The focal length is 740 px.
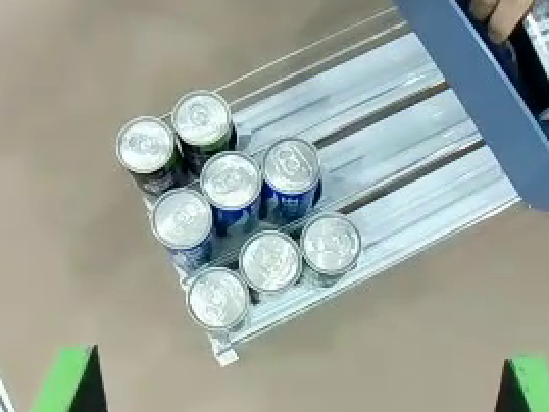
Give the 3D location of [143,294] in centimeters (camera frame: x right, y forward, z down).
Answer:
(-13.2, 73.6, 9.1)

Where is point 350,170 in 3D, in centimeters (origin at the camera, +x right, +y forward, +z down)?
(7.8, 75.7, -3.7)

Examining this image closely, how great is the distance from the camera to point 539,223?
0.754 meters

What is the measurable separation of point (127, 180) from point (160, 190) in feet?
0.280

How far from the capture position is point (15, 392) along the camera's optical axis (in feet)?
2.337

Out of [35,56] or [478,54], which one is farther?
[35,56]

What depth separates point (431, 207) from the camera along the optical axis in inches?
29.53

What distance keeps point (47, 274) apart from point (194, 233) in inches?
8.82

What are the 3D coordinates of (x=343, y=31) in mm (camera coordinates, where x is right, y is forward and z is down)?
(77, 798, -193)

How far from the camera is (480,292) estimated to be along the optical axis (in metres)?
0.737

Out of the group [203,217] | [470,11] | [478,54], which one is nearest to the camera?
[478,54]

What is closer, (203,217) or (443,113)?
(203,217)

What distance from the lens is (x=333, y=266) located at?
603 millimetres

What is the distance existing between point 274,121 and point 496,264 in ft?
0.911

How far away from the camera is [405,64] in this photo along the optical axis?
78.3 centimetres

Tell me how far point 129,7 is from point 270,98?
0.198 meters

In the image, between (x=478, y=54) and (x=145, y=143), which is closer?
(x=478, y=54)

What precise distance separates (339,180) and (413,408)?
0.805 ft

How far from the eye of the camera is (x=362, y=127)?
2.533 feet

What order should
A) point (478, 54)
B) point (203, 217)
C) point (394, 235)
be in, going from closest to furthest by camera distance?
1. point (478, 54)
2. point (203, 217)
3. point (394, 235)

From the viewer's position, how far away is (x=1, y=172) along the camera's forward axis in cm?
76.2

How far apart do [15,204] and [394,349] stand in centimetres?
42.4

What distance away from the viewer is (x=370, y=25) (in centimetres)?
80.0
